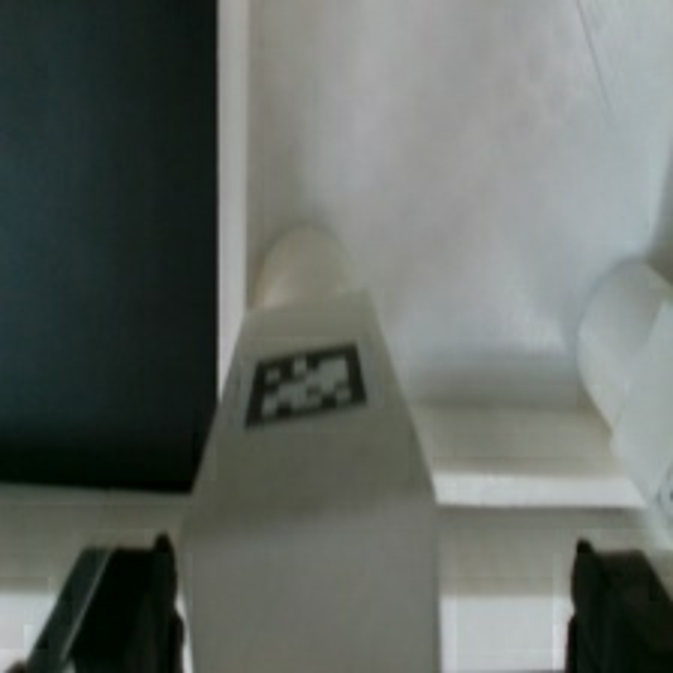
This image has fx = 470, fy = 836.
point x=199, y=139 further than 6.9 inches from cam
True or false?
False.
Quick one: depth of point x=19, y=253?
Around 5.5 inches.
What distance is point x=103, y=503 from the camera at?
Around 6.0 inches.
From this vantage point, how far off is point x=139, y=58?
Around 5.2 inches.
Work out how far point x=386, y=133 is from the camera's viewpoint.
Around 5.7 inches.
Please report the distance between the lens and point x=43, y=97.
Around 5.2 inches.
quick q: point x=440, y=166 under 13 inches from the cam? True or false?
True.
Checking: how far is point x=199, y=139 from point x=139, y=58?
Around 0.8 inches.
